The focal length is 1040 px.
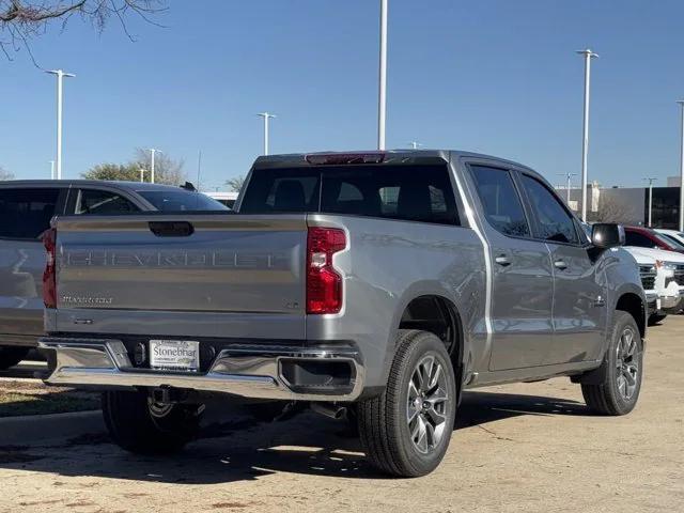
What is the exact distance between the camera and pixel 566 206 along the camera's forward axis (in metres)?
8.52

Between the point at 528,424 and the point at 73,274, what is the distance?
4.17m

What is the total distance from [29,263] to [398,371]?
16.3 feet

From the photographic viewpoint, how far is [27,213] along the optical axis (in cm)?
1024

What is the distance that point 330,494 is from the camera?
6.08 m

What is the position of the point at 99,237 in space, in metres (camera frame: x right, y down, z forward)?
(-1.42, -0.11, 6.12)

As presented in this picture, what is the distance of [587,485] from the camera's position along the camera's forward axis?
633cm

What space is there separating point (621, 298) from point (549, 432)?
173cm

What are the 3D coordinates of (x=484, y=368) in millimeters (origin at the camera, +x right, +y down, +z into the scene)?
(964, 755, 7039)

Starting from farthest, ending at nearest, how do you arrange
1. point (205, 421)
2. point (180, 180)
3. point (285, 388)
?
point (180, 180), point (205, 421), point (285, 388)

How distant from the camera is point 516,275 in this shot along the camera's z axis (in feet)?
24.1

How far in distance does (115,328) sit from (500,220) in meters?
2.92

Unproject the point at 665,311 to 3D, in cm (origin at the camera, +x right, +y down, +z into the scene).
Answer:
(547, 93, 1762)

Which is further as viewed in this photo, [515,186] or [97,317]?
[515,186]

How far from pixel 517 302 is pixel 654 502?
186 centimetres

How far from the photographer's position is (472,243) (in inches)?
271

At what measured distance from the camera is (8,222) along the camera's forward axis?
10.2 meters

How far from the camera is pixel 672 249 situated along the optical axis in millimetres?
19562

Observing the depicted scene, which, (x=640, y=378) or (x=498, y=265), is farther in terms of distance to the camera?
(x=640, y=378)

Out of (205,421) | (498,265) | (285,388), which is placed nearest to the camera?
(285,388)

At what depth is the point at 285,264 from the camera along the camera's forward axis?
5543 millimetres

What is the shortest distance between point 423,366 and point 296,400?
3.35 feet

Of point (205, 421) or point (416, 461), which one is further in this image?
point (205, 421)
